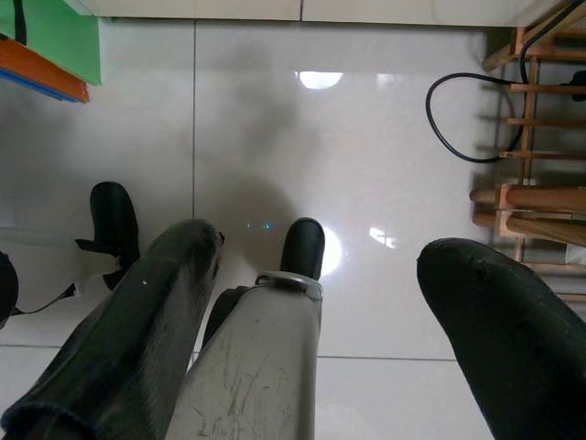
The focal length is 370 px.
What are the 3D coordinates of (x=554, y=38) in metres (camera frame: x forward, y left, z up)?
(0.573, -0.415, 0.279)

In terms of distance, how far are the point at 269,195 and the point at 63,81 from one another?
1.189 ft

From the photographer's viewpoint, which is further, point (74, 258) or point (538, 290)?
point (74, 258)

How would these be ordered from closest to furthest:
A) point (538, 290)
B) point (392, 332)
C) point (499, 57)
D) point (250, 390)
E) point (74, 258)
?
point (538, 290) < point (250, 390) < point (74, 258) < point (499, 57) < point (392, 332)

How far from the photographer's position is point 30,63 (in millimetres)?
489

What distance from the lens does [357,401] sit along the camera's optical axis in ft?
2.18

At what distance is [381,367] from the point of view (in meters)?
0.66

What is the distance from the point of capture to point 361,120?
623mm

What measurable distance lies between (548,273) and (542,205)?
23.5 centimetres

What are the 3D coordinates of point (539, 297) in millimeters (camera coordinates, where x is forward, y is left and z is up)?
(66, -45, -14)

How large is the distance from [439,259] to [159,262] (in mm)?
65

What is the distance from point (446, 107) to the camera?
0.62 m

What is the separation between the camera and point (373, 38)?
610 millimetres

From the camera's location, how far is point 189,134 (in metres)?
0.63

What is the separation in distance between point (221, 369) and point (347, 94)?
0.55 meters

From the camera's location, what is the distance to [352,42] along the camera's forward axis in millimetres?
611

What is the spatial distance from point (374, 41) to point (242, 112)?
252mm

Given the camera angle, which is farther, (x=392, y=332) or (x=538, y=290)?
(x=392, y=332)

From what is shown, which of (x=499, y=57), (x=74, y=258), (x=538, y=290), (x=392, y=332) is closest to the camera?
(x=538, y=290)

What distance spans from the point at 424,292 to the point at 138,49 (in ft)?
2.19

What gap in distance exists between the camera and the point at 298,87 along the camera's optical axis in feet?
2.03

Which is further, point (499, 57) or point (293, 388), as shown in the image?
point (499, 57)

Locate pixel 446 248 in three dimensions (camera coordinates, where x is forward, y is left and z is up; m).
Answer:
(0.089, -0.038, -0.008)
